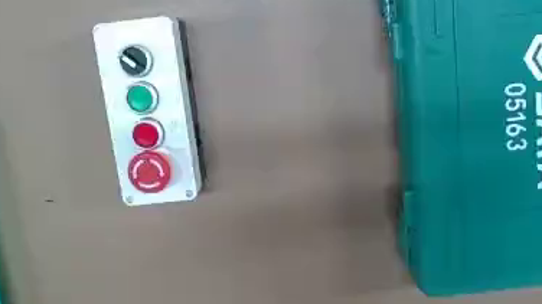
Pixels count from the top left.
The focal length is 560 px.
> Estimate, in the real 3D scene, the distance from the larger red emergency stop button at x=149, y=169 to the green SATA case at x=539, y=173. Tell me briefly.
Approximately 0.357 metres.
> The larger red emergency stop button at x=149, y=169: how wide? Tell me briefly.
roughly 0.037 metres
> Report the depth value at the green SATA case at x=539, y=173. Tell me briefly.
Around 0.514 metres.
